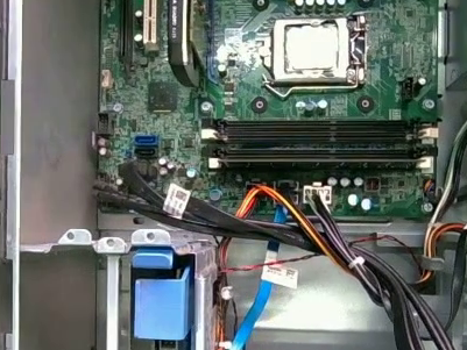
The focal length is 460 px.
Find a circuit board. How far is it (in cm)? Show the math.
Position in the image: (363, 0)
Opposite edges: (101, 83), (437, 83)
Apparent span = 437 - 101 = 336 px
Actual span: about 23.9 cm
Depth = focal length * actual span / apparent span = 460 * 23.9 / 336 = 32.7 cm
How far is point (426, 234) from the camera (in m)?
0.310
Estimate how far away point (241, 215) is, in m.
0.292
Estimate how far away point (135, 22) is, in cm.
33.8
